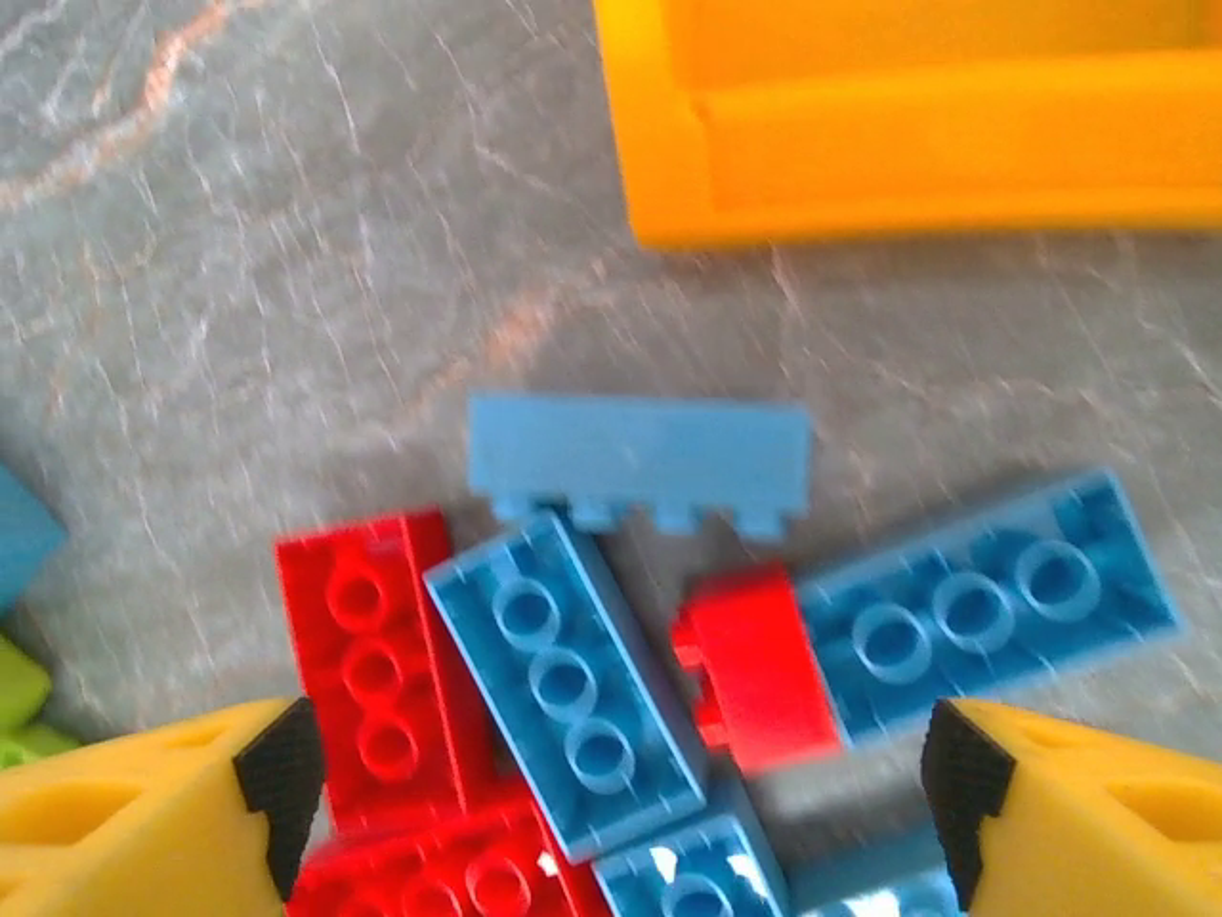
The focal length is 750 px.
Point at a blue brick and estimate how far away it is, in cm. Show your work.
Location: (604, 744)
Endpoints: (499, 539), (649, 831)
Span in pixels = √((649 - 499)² + (831 - 539)²) = 328 px
Actual span ≈ 6.5 cm
Distance from the camera = focal length × actual span / span in pixels = 750 × 6.5 / 328 = 14.9 cm
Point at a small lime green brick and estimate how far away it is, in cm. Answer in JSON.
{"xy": [23, 679], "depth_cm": 19.0}
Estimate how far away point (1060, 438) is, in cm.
15.6
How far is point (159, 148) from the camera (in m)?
0.19
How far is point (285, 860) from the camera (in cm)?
8.5
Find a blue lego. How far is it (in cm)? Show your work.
Location: (604, 457)
Endpoints: (471, 455), (808, 473)
Span in pixels = √((808 - 471)² + (473 - 455)²) = 337 px
Actual span ≈ 6.3 cm
Distance from the camera = focal length × actual span / span in pixels = 750 × 6.3 / 337 = 14.0 cm
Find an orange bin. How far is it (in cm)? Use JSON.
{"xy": [778, 119], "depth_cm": 12.5}
